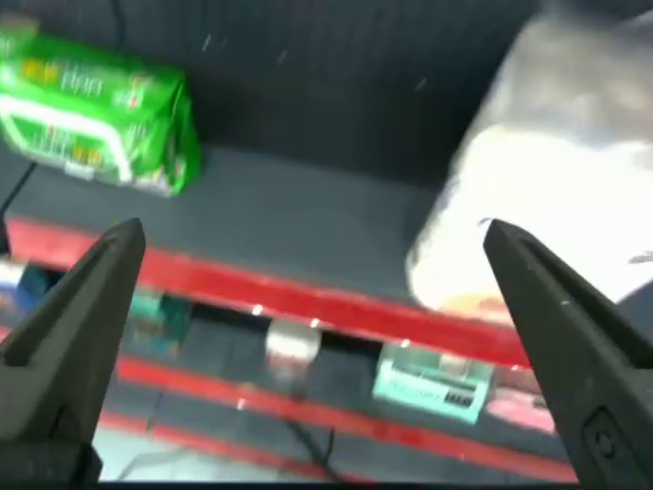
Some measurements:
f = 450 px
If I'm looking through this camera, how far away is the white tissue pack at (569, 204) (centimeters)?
Around 26.0 cm
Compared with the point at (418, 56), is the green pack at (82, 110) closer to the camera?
Yes
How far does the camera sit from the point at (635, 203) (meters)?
Around 0.257 m
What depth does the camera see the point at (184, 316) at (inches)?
Around 27.5 in
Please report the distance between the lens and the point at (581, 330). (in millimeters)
Around 91 mm
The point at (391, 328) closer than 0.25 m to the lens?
No
